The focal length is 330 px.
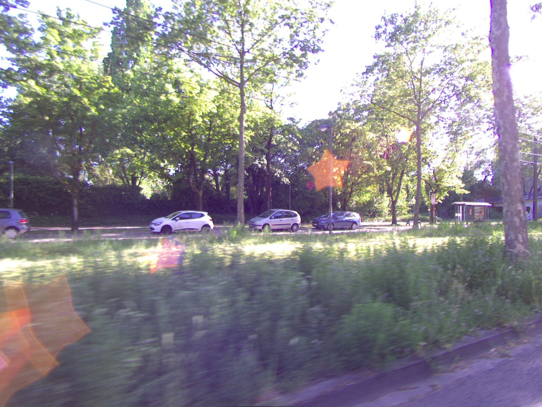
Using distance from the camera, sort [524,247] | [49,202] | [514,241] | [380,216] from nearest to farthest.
[524,247] < [514,241] < [49,202] < [380,216]

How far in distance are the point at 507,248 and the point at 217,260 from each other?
210 inches

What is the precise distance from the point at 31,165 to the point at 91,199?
7431mm

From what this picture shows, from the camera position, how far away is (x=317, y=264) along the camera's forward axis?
16.3 feet

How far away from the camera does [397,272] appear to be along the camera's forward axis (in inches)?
181

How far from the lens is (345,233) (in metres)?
16.6

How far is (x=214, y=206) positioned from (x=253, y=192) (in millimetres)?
5418

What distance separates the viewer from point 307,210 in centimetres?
4084

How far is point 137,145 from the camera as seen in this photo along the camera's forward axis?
28382 mm

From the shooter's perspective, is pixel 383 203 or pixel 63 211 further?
pixel 383 203

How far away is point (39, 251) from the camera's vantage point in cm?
946

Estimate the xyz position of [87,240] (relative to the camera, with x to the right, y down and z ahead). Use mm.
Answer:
(-6077, 1178, 10881)

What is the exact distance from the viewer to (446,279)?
17.8 ft

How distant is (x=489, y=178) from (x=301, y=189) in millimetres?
55218

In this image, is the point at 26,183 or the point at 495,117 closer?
the point at 495,117

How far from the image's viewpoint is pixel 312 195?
38525 millimetres

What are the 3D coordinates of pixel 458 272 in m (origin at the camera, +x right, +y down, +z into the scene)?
(2.98, 1.06, 5.39)

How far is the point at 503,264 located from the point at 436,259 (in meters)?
1.09

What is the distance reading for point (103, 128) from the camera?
810 inches

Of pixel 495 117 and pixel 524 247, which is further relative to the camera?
pixel 495 117

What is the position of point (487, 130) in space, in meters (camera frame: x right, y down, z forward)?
(19.23, -6.20, 30.19)

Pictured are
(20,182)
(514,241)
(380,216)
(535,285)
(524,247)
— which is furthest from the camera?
(380,216)

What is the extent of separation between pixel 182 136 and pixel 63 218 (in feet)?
38.1
